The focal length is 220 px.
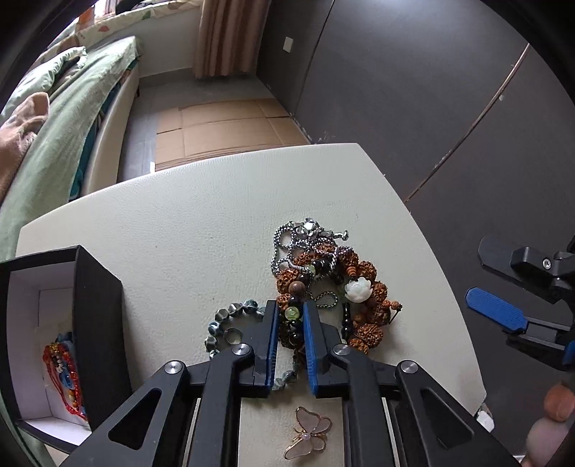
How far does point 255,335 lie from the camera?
90mm

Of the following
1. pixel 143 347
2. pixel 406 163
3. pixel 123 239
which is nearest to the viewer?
pixel 143 347

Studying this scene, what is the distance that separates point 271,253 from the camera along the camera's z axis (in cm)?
16.3

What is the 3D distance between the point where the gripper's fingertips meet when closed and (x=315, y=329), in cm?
3.8

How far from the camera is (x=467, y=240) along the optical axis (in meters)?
0.418

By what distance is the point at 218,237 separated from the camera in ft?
0.519

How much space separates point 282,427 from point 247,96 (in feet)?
4.533

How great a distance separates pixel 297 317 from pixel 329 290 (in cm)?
4.8

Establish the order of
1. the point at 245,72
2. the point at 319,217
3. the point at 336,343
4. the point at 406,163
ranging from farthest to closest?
the point at 245,72
the point at 406,163
the point at 319,217
the point at 336,343

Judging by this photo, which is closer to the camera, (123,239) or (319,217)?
(123,239)

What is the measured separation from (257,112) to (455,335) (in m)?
1.174

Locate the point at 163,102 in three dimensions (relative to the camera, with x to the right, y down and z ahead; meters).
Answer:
(-0.709, -0.835, 0.889)

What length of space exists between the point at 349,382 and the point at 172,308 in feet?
0.387

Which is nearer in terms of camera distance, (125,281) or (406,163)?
(125,281)

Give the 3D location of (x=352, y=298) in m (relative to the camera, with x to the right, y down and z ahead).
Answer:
(0.043, 0.033, 0.144)

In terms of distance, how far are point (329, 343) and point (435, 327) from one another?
14.3 centimetres

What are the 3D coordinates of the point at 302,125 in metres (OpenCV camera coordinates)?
(0.064, -0.593, 0.934)

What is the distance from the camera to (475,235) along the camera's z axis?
15.42 inches

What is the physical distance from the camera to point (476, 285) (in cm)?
40.7

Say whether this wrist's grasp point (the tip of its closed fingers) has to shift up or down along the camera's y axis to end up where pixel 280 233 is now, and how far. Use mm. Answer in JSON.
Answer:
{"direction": "up", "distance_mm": 48}

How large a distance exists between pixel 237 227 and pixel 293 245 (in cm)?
4.5

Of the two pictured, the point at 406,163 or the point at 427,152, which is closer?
the point at 427,152

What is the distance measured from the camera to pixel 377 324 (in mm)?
142

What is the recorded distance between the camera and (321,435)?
109mm

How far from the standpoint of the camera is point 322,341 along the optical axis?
86 mm

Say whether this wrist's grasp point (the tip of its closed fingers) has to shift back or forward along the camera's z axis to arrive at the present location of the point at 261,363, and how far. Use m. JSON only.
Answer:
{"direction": "back", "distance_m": 0.056}

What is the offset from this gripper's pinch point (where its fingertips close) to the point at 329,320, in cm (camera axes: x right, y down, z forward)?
(2.9, 1.5, 1.9)
